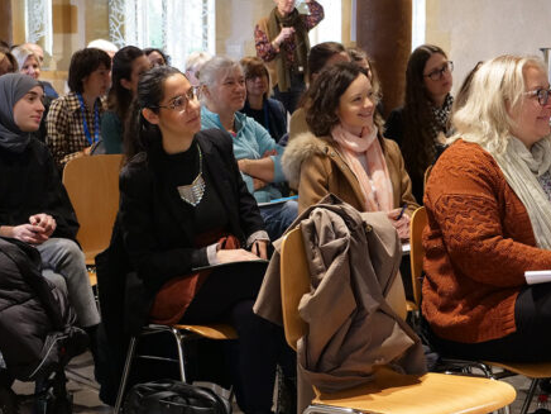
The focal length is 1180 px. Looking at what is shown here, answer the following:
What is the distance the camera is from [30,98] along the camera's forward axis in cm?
439

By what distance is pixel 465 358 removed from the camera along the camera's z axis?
3.49m

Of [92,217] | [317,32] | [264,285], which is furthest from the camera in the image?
[317,32]

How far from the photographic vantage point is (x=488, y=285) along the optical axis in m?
3.46

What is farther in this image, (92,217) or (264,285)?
(92,217)

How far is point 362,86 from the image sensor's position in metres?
4.24

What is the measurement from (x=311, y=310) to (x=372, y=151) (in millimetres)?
1437

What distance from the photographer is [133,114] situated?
3982 millimetres

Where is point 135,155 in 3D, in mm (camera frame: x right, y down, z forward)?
(-469, -173, 3963)

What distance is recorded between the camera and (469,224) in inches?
135

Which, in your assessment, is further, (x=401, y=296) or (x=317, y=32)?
(x=317, y=32)

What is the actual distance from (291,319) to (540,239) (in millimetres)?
919

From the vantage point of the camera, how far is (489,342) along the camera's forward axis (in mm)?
3400

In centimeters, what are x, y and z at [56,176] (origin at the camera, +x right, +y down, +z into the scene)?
(-85, -12, 457)

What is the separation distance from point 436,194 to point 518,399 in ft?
4.69

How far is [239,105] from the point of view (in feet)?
17.2

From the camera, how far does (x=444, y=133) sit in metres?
5.21

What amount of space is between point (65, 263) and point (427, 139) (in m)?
1.76

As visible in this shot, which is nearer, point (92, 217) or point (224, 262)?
point (224, 262)

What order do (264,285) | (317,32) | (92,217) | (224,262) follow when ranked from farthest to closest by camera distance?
1. (317,32)
2. (92,217)
3. (224,262)
4. (264,285)

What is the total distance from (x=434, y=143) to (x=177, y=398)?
2045 millimetres

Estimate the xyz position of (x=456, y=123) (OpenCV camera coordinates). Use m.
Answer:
(0.57, -0.26, 3.76)

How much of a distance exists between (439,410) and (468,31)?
7222 mm
